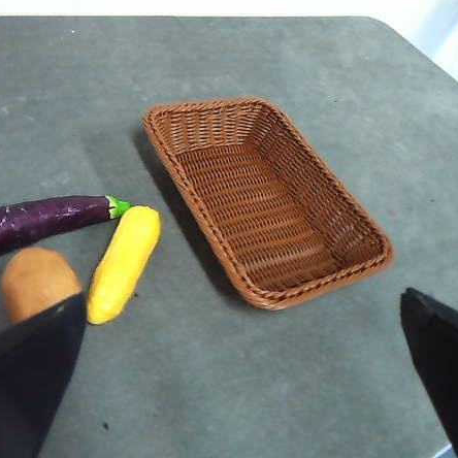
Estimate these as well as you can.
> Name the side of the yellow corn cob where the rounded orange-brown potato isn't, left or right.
right
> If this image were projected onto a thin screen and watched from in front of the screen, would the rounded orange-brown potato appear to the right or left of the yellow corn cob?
left
